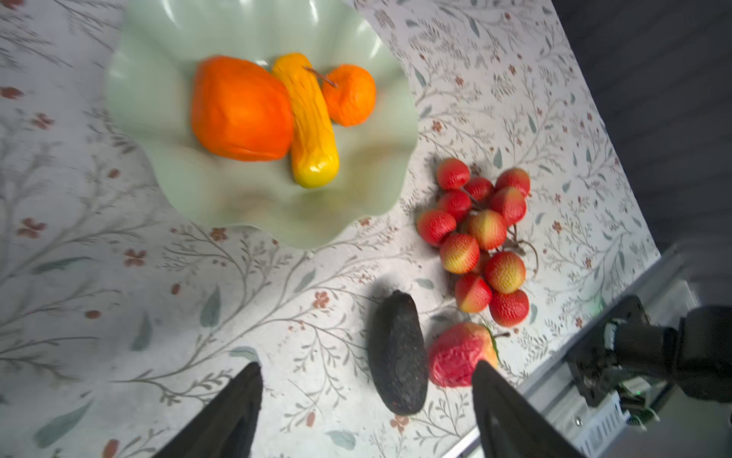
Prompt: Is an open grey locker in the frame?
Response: no

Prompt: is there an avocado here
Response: yes

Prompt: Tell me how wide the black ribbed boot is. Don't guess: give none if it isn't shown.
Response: none

